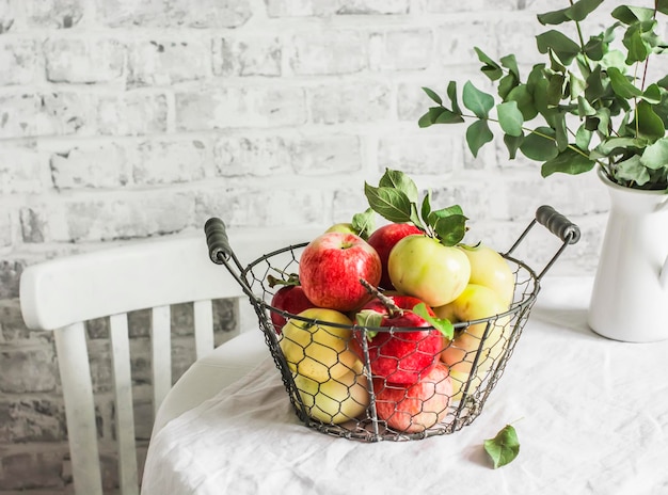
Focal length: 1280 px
Tip to tip, the apple twig with leaves at (408, 209) measures about 0.3 feet.
The chair slat at (160, 354) sits 5.3 feet from the camera.
Measured point to point, the red apple at (399, 342) and the apple twig with leaves at (408, 209) are 0.5 feet apart.
